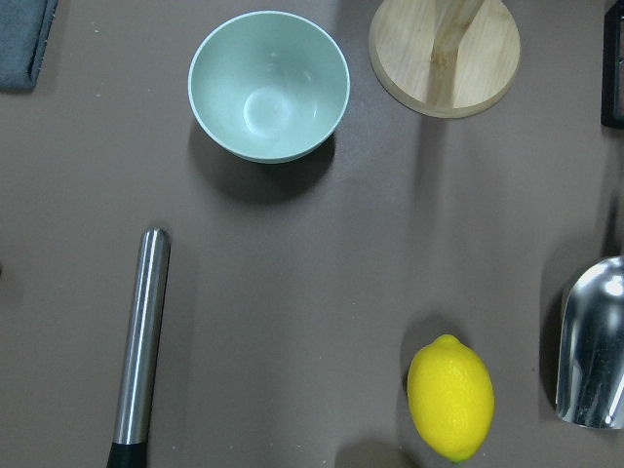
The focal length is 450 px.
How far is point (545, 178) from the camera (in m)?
0.426
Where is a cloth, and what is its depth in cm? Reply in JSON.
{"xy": [24, 19], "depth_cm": 42.6}
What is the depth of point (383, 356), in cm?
39.0
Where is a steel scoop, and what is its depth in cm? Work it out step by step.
Position in the image: (590, 380)
Endpoints: (589, 268), (589, 426)
Size in the image = 426 - 268 = 158 px
True size ≈ 13.3 cm
Distance = focal length · true size / size in the image = 450 · 13.3 / 158 = 37.9 cm
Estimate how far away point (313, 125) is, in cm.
40.5
